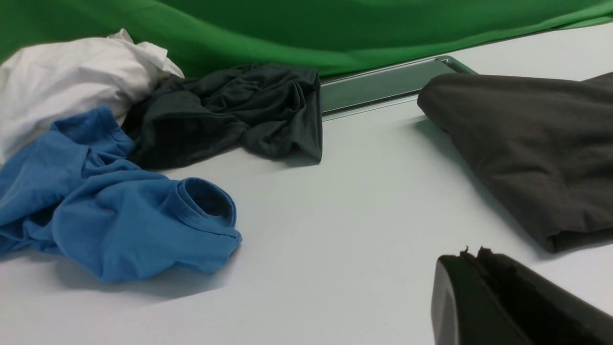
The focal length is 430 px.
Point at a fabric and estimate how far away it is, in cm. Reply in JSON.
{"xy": [250, 104], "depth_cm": 52.1}
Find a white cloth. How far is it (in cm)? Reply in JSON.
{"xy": [64, 78], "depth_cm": 46.9}
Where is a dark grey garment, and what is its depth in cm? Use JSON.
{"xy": [528, 125], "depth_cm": 38.1}
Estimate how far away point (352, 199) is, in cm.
40.4
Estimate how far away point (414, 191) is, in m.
0.399
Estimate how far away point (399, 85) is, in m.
0.592
